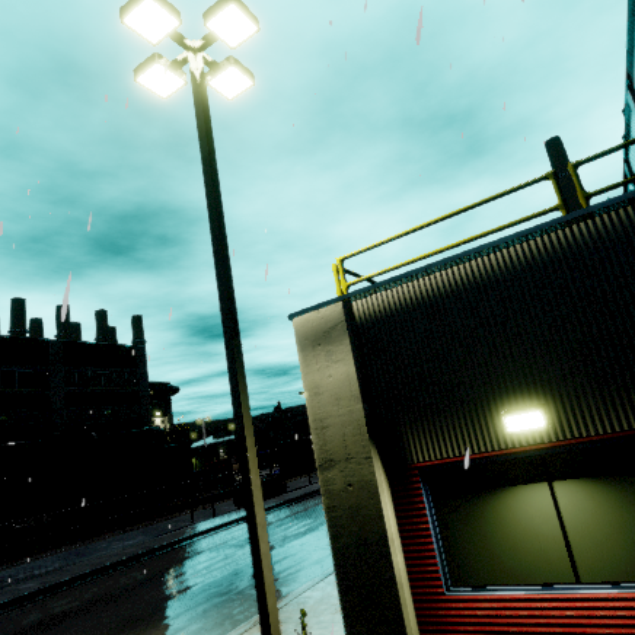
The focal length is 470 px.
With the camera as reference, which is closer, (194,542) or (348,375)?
(348,375)

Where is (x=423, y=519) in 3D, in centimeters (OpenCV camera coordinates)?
(139, 260, 599)

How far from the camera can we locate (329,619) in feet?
26.9

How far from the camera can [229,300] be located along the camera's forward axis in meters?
7.02

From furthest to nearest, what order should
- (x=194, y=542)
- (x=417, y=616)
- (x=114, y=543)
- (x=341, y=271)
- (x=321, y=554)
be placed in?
(x=114, y=543)
(x=194, y=542)
(x=321, y=554)
(x=341, y=271)
(x=417, y=616)

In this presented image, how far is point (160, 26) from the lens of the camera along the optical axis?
7.64 meters

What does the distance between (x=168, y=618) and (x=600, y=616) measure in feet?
32.4

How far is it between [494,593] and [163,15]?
9428 millimetres

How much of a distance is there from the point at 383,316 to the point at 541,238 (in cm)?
231

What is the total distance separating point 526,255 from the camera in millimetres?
5643

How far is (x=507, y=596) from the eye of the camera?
534 centimetres

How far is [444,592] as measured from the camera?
5748 millimetres

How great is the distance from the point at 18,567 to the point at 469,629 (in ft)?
87.0

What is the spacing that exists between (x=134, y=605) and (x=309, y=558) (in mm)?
4818

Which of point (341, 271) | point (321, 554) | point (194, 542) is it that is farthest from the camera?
point (194, 542)

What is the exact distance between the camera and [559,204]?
607 cm

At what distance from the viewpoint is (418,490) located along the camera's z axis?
6.07 meters

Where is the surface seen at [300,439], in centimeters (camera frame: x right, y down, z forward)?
(-120, 975, 3778)

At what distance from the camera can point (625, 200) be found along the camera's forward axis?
193 inches

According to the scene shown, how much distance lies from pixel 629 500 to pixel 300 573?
9890 mm

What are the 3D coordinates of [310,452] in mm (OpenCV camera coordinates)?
(-386, 10959, 38283)

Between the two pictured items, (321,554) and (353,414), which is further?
(321,554)
